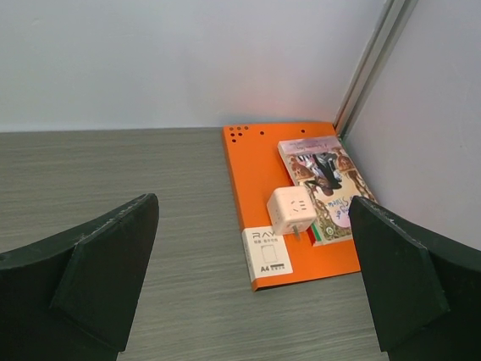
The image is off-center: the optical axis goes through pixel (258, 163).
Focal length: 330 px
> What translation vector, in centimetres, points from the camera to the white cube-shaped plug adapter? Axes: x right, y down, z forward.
4.7, 6.5, 49.8
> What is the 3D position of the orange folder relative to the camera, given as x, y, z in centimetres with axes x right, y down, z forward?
0.0, 1.5, 59.3
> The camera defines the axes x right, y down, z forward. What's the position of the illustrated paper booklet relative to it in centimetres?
10.8, 0.0, 59.5
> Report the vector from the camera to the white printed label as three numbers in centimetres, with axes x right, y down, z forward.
1.4, 14.0, 49.8
